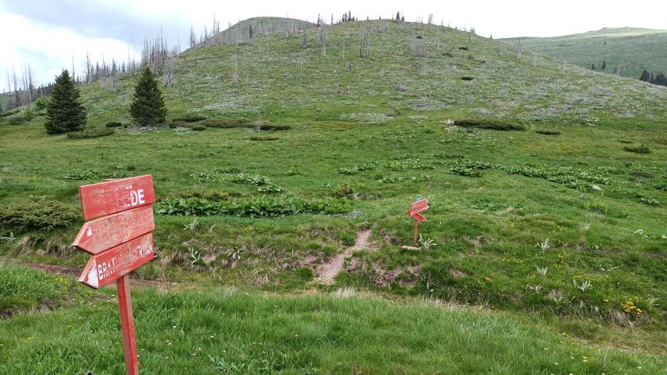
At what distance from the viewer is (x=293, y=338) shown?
5297mm

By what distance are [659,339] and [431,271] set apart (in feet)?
17.7

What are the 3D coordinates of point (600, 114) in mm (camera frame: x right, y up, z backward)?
(37230, 10249, -46469)

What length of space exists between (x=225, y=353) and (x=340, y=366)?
1674 millimetres

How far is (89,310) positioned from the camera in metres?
6.64

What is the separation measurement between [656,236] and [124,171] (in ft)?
90.8

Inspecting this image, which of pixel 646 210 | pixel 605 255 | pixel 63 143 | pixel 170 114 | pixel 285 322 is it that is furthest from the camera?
pixel 170 114

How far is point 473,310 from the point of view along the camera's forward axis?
788 cm

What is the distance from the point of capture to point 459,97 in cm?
5884

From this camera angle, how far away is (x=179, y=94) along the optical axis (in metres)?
67.6

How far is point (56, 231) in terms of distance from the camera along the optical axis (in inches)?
494

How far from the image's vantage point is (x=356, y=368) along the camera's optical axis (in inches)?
181

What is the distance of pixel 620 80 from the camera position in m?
69.6

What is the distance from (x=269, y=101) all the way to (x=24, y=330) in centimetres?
5586

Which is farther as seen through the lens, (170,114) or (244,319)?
(170,114)

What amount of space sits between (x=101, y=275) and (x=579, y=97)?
2737 inches

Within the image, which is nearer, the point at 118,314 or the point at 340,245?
the point at 118,314

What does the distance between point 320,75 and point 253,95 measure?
20784 mm

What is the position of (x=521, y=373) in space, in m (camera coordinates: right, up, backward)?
(2.63, -2.60, -4.66)

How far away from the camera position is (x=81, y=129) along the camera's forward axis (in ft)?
159

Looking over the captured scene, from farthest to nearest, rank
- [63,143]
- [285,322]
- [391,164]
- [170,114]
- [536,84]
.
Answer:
1. [536,84]
2. [170,114]
3. [63,143]
4. [391,164]
5. [285,322]

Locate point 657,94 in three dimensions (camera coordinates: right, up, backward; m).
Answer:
(55.54, 15.90, -56.97)
